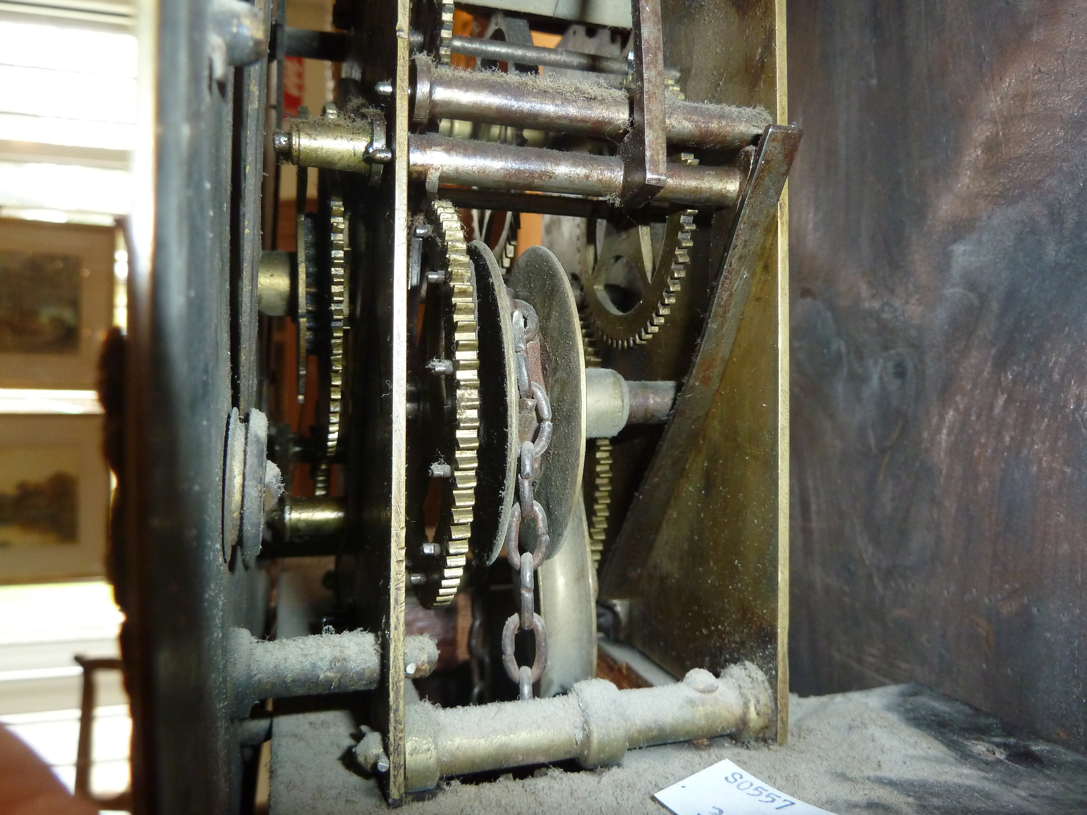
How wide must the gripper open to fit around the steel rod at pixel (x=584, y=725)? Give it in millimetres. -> Around 14 millimetres, I'd say.
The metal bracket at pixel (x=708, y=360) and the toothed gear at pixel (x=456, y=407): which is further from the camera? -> The metal bracket is further away.
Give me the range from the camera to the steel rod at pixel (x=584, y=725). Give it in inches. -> About 6.6 inches.
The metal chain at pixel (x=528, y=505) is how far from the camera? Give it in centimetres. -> Its depth is about 17.1 centimetres.
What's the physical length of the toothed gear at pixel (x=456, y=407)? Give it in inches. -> Looks like 2.5 inches.
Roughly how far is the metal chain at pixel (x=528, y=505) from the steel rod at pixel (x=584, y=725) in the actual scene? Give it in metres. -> Approximately 0.037 metres.
